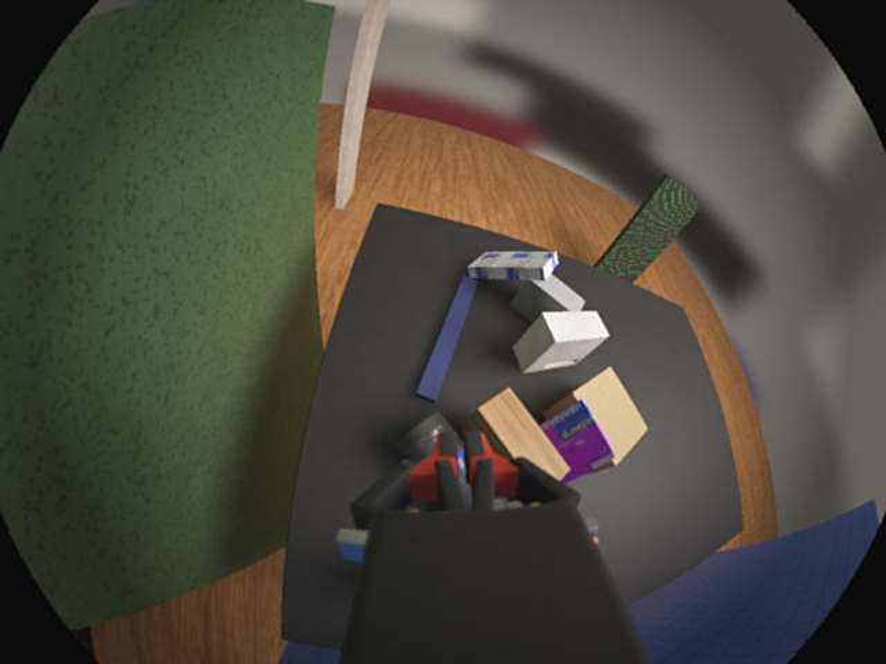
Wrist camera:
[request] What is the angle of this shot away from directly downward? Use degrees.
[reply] 38
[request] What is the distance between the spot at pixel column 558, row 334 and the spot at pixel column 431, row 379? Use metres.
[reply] 0.19
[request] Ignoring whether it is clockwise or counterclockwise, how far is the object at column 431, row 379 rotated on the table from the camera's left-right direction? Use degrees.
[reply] 72
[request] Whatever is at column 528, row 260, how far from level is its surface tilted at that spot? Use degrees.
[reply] 40
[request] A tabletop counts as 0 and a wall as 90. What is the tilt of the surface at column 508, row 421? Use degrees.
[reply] 0
